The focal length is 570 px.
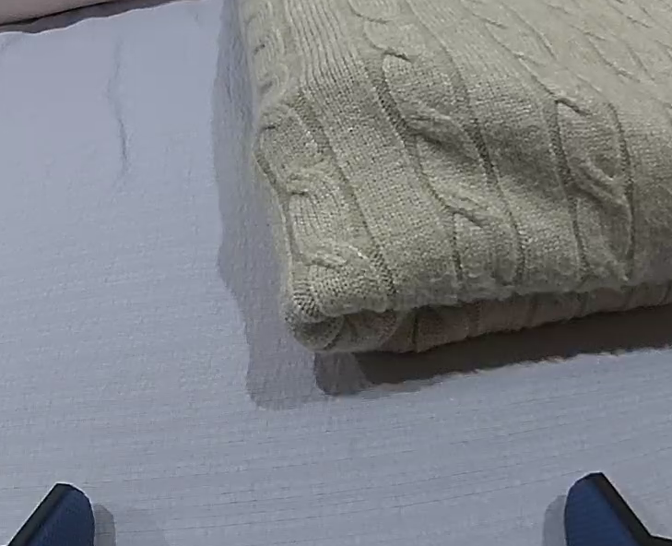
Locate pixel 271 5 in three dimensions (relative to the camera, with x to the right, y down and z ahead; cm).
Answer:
(-1.8, -7.7, 14.9)

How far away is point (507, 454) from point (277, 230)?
0.070 metres

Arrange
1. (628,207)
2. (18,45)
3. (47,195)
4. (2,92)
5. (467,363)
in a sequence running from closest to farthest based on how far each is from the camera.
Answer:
(628,207), (467,363), (47,195), (2,92), (18,45)

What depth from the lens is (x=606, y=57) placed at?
129mm

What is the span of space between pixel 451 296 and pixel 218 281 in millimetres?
63

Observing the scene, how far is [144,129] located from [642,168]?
160mm

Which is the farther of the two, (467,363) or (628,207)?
(467,363)

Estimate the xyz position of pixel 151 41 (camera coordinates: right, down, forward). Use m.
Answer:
(-0.083, -0.107, 0.235)

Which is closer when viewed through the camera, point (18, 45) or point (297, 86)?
point (297, 86)

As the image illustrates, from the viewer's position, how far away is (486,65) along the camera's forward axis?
0.379ft

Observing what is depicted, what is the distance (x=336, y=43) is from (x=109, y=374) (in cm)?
9.4

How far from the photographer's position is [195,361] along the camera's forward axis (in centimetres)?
13.2

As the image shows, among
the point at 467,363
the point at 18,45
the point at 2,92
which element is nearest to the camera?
the point at 467,363

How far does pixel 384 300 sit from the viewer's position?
0.361ft

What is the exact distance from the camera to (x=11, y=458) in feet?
0.369

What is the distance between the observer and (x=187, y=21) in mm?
246

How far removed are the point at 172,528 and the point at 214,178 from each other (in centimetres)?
10.7

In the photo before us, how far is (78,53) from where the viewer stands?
23.1 centimetres

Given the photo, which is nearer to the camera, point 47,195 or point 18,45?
point 47,195

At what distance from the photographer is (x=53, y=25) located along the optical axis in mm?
259

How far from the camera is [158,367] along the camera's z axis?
0.427 feet

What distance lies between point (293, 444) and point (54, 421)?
0.058m

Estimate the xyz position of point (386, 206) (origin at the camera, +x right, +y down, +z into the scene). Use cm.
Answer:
(1.0, -1.3, 11.2)
